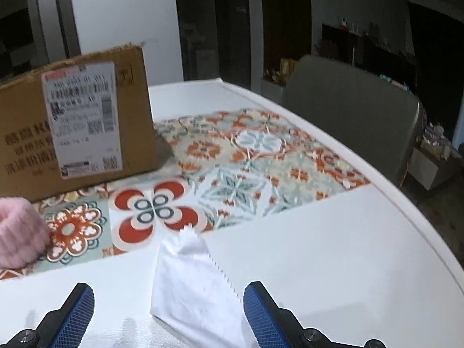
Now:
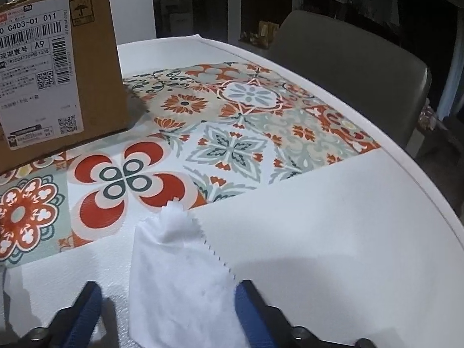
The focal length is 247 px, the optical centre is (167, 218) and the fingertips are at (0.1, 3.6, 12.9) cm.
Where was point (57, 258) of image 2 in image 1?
[100, 262]
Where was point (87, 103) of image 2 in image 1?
[126, 148]
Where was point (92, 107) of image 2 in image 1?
[129, 152]
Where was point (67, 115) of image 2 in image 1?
[110, 156]
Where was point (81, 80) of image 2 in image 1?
[122, 130]
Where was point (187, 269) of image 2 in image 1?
[195, 273]
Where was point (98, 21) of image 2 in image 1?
[136, 84]
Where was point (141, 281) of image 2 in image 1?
[161, 279]
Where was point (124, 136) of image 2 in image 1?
[154, 175]
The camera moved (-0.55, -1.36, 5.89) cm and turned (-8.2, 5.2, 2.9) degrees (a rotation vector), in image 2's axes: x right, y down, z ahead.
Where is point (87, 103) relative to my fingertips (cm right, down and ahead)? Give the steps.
Match in image 1: (126, 148)
Lens distortion: too large to triangulate
Estimated depth ~ 18.7 cm
Right of the camera ~ -6.9 cm
Down from the camera ~ -9.9 cm
From the fingertips = (right, down, depth) - fingertips = (-6.9, -9.9, 18.7) - (0.1, 3.6, 12.9) = (-7.0, -13.5, 5.8) cm
Is that point where the fingertips would close? no
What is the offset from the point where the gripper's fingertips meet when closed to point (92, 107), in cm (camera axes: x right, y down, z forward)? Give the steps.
Match in image 1: (129, 152)
Lens distortion: too large to triangulate
Estimated depth ~ 19.2 cm
Right of the camera ~ -6.6 cm
Down from the camera ~ -9.7 cm
From the fingertips = (right, down, depth) - fingertips = (-6.6, -9.7, 19.2) - (0.1, 3.6, 12.9) = (-6.7, -13.3, 6.3) cm
Is that point where the fingertips would close? no
